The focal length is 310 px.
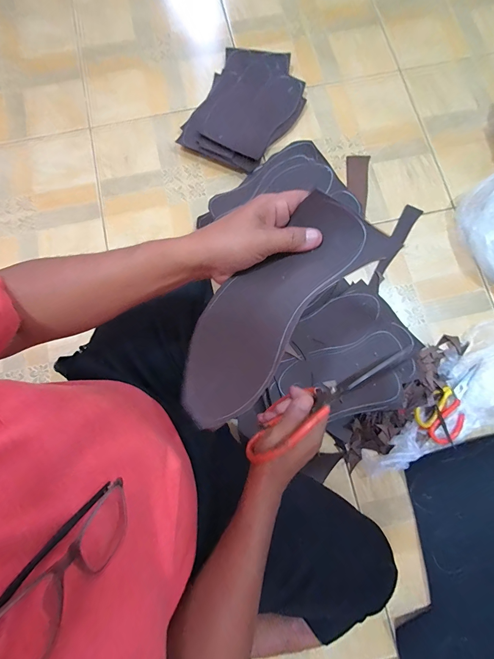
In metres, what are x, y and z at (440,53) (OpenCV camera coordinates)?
(0.504, -0.721, 0.778)

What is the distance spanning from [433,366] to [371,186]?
1.417ft

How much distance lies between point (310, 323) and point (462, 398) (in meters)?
0.336

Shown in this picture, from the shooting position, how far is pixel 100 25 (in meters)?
0.757

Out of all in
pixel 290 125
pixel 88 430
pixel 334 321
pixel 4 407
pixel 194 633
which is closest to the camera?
pixel 4 407

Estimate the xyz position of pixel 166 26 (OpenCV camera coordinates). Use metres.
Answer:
(-0.211, -0.797, 0.762)

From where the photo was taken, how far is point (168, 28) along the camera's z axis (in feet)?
2.495

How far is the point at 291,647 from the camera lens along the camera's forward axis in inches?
18.74

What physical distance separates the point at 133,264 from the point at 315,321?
16.81 inches

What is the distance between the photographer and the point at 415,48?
77.3 cm

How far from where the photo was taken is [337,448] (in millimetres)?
616

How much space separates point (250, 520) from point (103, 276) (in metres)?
0.311

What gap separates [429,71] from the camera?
76.6 centimetres

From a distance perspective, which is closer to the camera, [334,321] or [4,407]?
[4,407]

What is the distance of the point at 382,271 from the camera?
68.3 cm

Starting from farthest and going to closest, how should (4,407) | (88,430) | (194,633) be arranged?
(194,633), (88,430), (4,407)

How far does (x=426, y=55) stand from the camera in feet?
2.535

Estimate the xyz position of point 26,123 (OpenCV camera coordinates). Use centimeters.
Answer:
(-54.9, -51.2, 72.6)

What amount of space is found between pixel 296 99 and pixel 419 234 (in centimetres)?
44.2

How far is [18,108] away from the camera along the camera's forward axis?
746 mm

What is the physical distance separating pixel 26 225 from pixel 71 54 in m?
0.491

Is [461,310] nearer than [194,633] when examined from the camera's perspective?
No
